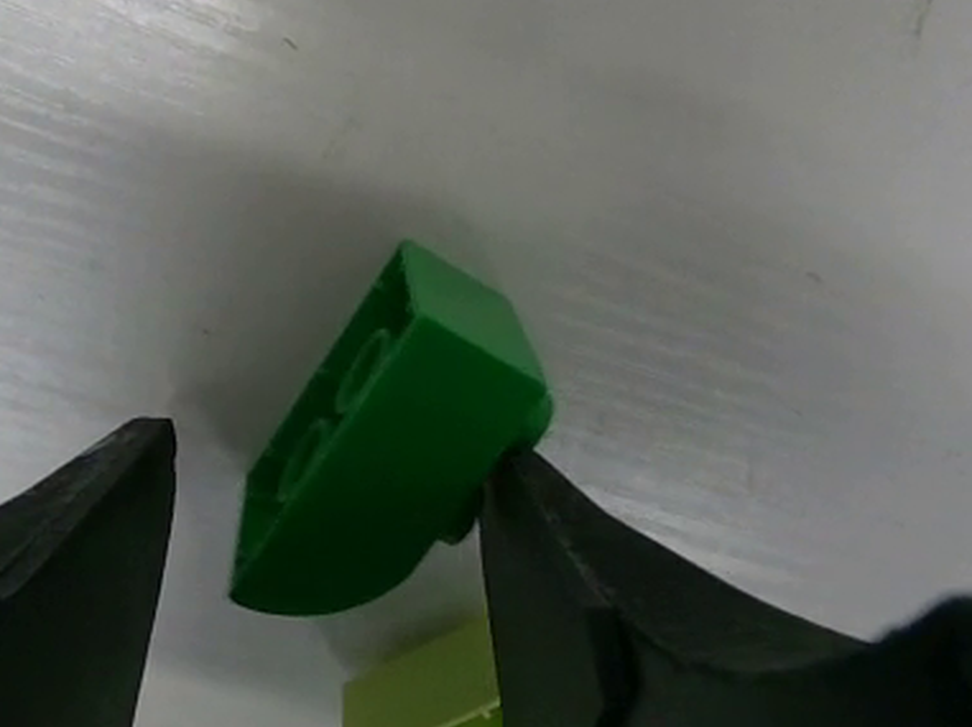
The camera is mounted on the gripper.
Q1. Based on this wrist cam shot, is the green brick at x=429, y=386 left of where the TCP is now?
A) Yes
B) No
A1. B

